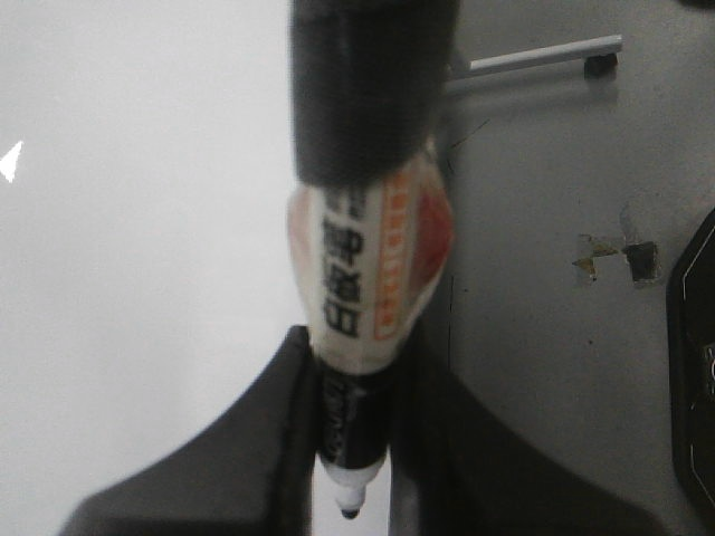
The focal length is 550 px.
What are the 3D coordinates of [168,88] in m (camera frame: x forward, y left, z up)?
(0.328, 0.113, 0.092)

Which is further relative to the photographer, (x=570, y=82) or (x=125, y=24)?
(x=570, y=82)

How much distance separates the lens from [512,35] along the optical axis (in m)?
1.17

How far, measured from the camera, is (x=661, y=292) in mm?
934

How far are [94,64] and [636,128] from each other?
975 mm

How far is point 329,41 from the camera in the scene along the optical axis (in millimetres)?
62

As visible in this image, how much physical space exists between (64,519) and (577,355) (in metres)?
0.88

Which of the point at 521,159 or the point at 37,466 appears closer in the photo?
the point at 37,466

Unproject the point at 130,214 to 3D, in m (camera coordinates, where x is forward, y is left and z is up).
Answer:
(0.311, 0.129, 0.016)

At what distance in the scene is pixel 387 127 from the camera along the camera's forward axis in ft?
0.22

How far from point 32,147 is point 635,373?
92.9 cm

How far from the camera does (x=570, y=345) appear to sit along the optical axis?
97.8 cm

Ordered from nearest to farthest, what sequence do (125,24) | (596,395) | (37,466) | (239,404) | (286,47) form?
(239,404) < (37,466) < (125,24) < (286,47) < (596,395)

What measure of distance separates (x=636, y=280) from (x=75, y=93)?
36.40 inches

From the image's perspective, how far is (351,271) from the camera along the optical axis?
82 mm

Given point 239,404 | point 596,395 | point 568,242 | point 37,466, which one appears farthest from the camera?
point 568,242

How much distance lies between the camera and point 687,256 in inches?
34.84

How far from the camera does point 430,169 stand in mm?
78

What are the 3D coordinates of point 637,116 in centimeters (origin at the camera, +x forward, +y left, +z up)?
(102.4, -51.7, 23.5)

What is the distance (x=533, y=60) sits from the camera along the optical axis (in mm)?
1133

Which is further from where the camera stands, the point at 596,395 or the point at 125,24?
the point at 596,395

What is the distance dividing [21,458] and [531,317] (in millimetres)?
894

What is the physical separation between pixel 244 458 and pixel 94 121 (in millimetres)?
290
